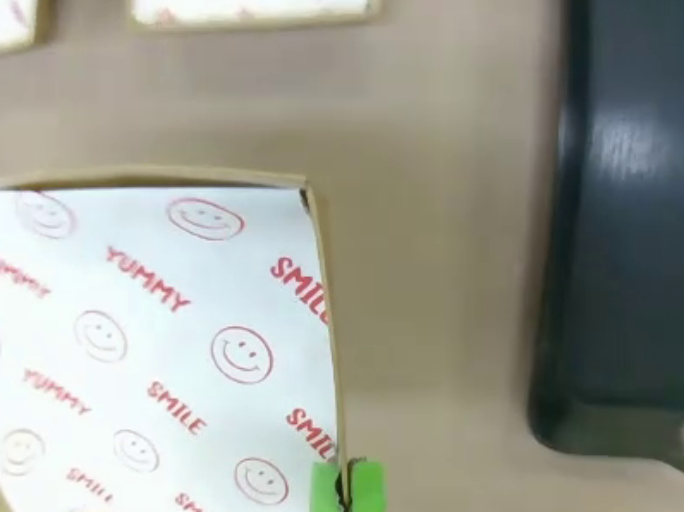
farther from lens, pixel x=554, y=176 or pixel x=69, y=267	pixel x=554, y=176
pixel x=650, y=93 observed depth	28.6 cm
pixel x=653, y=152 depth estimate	29.3 cm
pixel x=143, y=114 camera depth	33.9 cm
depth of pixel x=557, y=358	32.5 cm
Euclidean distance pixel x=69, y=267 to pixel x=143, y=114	22.3 cm
